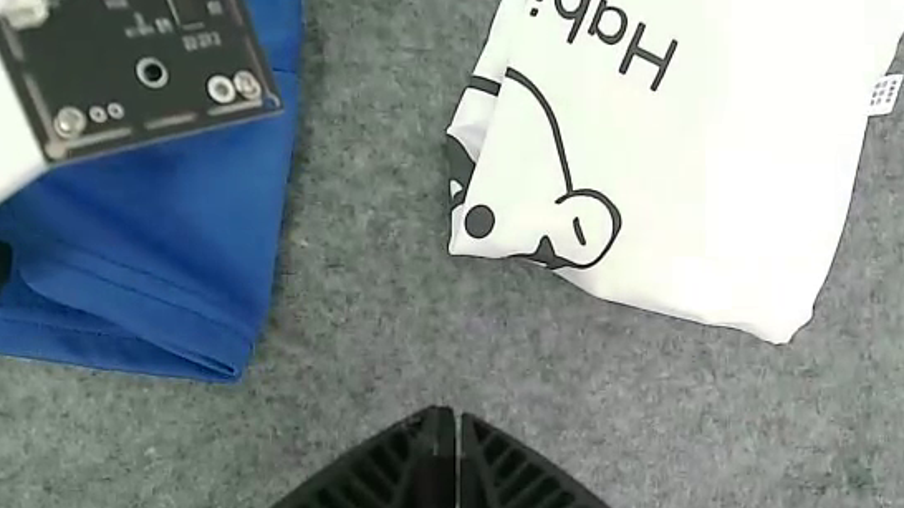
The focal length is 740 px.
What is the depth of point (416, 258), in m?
0.267
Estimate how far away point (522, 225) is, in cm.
24.6
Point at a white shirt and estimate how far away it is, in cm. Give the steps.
Location: (691, 126)
Opposite edges: (489, 33), (861, 144)
Span in the image = sqrt((861 - 489)**2 + (144 - 33)**2) = 388 px
Actual span ~ 14.0 cm
Distance from the camera = focal length * actual span / span in the image = 740 * 14.0 / 388 = 26.7 cm
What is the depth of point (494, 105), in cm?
25.3
